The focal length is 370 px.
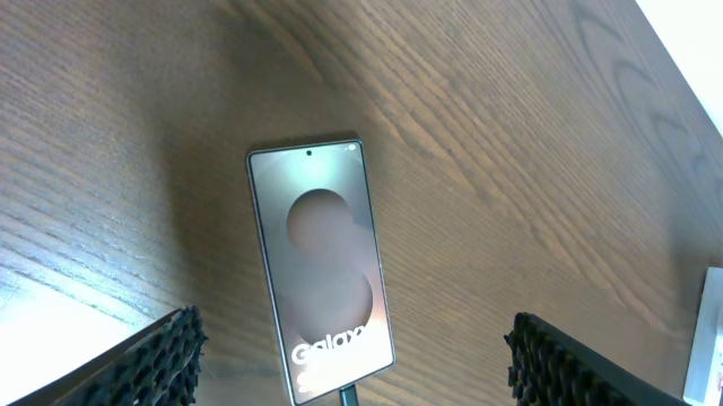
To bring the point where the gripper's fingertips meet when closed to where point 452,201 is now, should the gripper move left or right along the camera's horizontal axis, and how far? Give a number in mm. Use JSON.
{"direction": "right", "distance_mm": 74}

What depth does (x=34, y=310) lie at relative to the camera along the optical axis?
0.173 metres

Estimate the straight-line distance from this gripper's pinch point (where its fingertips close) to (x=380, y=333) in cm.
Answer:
17.1

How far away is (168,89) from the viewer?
20.1cm

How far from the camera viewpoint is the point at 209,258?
0.693 ft

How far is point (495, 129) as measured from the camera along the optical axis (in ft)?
1.080

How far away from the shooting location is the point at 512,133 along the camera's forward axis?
340 mm

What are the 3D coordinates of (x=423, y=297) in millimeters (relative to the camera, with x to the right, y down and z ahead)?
(46, 73, 287)

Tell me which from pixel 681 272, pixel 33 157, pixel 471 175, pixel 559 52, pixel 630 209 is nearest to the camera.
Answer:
pixel 33 157

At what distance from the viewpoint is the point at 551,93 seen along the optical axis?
0.371 metres

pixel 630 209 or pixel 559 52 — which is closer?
pixel 559 52

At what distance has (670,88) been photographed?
1.669 feet

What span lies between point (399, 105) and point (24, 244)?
0.234 meters

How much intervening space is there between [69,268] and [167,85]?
0.107 meters

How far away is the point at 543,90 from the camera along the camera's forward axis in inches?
14.37

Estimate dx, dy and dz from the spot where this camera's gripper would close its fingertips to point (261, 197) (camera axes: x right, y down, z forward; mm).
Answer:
(-59, -37, 120)

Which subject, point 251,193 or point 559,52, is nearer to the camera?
point 251,193

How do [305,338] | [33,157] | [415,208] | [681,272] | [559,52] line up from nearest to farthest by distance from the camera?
[33,157]
[305,338]
[415,208]
[559,52]
[681,272]

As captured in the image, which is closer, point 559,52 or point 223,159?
point 223,159

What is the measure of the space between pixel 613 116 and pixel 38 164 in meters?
0.528

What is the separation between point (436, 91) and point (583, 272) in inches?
10.46

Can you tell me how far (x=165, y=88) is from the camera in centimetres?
20.0

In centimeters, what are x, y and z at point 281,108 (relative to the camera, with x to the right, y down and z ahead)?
(-5.2, -6.0, 23.3)

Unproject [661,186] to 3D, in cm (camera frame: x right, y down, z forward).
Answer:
(40.4, -2.3, 49.4)

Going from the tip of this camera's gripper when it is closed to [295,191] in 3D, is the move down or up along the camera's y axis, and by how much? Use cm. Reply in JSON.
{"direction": "up", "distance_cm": 4.1}

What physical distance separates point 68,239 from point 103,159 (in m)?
0.043

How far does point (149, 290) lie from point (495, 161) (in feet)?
0.923
